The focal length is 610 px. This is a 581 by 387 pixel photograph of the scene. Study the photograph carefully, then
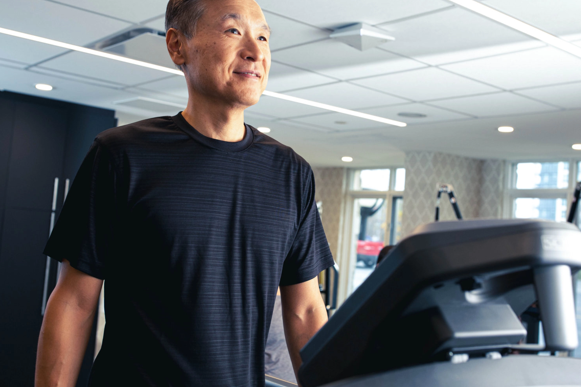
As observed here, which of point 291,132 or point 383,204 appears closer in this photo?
point 291,132

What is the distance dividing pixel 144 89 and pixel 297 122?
5.22 ft

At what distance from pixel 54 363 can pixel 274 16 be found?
7.08 ft

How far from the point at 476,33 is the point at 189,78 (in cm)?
217

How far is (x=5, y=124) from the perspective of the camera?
4832 mm

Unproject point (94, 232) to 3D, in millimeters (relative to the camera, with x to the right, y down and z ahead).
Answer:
(-283, 56, 878)

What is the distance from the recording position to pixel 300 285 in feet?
3.37

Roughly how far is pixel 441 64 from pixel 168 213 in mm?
2807

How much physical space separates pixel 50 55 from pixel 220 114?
314 centimetres

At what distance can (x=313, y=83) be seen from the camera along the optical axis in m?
4.05

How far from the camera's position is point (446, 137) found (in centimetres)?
605

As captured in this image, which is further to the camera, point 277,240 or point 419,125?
point 419,125

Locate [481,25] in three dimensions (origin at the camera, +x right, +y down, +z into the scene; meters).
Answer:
(0.86, -0.76, 2.71)

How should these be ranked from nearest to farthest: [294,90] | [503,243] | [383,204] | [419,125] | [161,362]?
[503,243], [161,362], [294,90], [419,125], [383,204]

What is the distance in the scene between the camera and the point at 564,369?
18.7 inches

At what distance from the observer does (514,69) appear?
340 cm

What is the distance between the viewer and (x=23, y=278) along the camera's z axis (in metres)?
4.82

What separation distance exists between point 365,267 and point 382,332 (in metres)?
9.40

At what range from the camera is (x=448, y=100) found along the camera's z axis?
171 inches

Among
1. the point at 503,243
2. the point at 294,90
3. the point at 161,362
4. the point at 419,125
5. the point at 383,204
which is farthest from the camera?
the point at 383,204

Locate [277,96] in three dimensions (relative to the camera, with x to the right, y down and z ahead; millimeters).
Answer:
(-93, -725, 4525)

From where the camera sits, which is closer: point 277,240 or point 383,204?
point 277,240

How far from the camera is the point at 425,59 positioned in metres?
3.30
